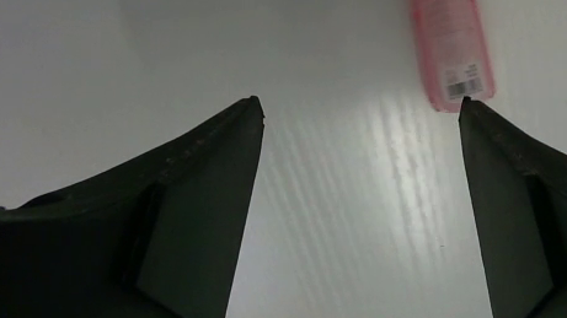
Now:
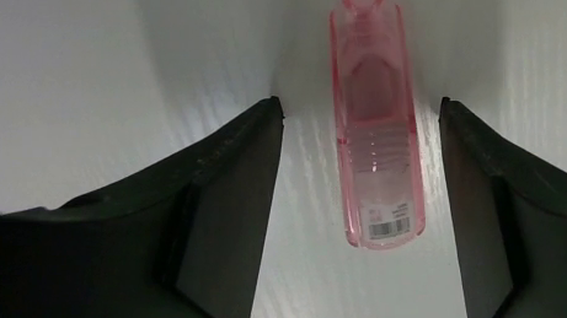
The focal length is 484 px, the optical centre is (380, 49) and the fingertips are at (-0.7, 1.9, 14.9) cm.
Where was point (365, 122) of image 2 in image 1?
out of view
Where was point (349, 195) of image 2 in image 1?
[425, 64]
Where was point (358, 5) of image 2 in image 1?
out of view
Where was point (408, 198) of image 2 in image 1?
[477, 59]
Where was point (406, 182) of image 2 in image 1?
[473, 44]
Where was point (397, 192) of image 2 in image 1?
[467, 53]
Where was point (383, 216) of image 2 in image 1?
[458, 76]
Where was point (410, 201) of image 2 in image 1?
[478, 62]
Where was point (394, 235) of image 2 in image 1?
[469, 93]
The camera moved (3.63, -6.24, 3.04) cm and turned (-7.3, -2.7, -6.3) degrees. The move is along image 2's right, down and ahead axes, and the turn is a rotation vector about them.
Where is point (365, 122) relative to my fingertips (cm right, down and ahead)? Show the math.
Match in image 1: out of view, so can't triangulate
Estimated depth ≈ 14.2 cm
Right of the camera = (x − centre x) × depth / focal length = (365 − 380) × 14.2 / 484 = -0.4 cm
Down from the camera = (y − centre y) × depth / focal length = (122 − 49) × 14.2 / 484 = 2.1 cm
Offset = (right, down, depth) − fingertips = (-0.4, 2.1, 14.2) − (-0.7, 1.9, 14.9) = (0.3, 0.2, -0.7) cm
Would the fingertips close on that exact spot? yes
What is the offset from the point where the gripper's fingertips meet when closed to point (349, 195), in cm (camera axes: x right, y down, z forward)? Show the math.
Match in image 1: (425, 64)
Lens distortion: small
With the camera's turn undone = (425, 64) rotated by (7.3, 2.7, 6.3) degrees = (450, 8)
Disparity in y = 8 − 195 = -187 px
Pixels from centre = 8 − 49 = -41 px
Depth = (focal length × move down − pixels from centre × move ahead) / disparity = (484 × (-6.24) − (-41) × 3.04) / (-187) = (-3020.16 − (-124.64)) / (-187) = -2895.52 / (-187) = 15.5 cm
Right of the camera = (x − centre x) × depth / focal length = (349 − 380) × 15.5 / 484 = -1.0 cm
Down from the camera = (y − centre y) × depth / focal length = (195 − 49) × 15.5 / 484 = 4.7 cm
Offset = (right, down, depth) − fingertips = (-1.0, 4.7, 15.5) − (-0.7, 1.9, 14.9) = (-0.3, 2.8, 0.6) cm
Would the fingertips close on that exact spot? no
